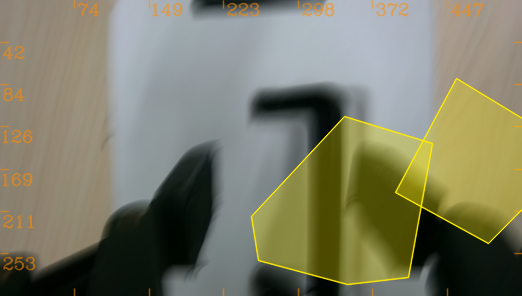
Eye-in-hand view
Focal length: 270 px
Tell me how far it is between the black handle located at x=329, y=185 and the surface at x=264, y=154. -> 4 cm
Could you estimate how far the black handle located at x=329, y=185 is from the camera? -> 11 cm
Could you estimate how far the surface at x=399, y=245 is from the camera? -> 7 cm
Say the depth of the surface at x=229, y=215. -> 15 cm
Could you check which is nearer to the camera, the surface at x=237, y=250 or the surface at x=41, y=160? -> the surface at x=237, y=250
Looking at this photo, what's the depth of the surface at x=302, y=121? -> 14 cm
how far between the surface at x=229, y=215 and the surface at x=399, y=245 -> 9 cm
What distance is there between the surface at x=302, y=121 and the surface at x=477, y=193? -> 12 cm
